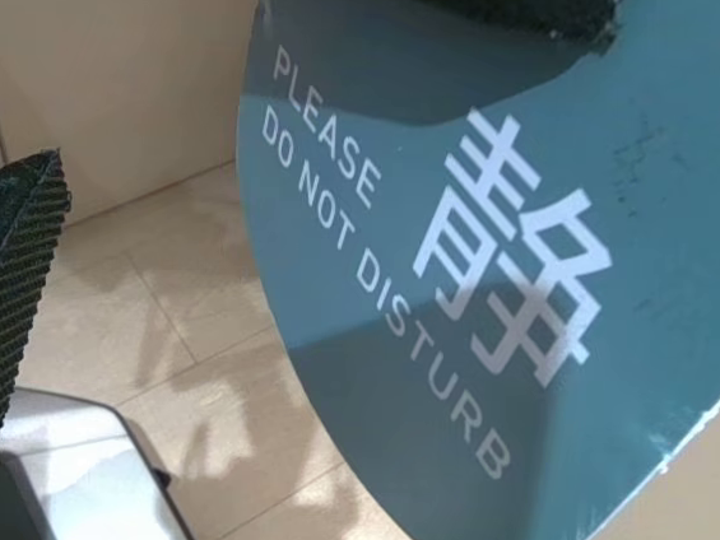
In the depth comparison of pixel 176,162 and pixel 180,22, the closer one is pixel 180,22.
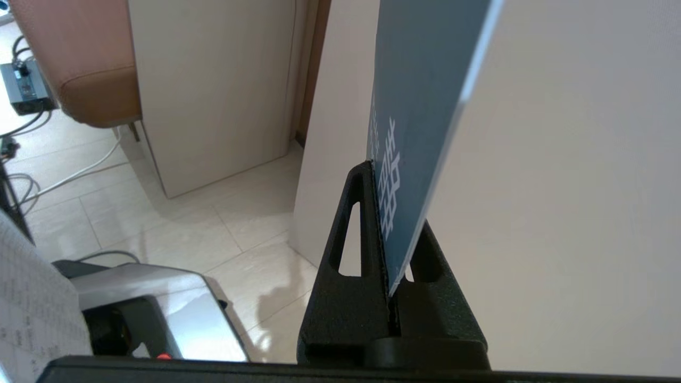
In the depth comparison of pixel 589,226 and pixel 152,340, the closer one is pixel 589,226.
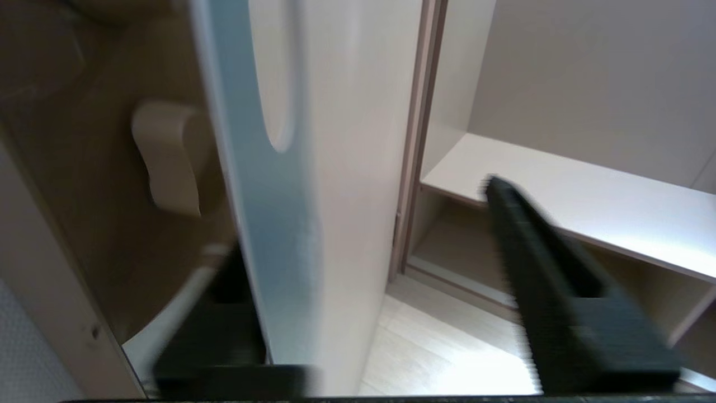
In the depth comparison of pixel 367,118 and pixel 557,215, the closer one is pixel 367,118.
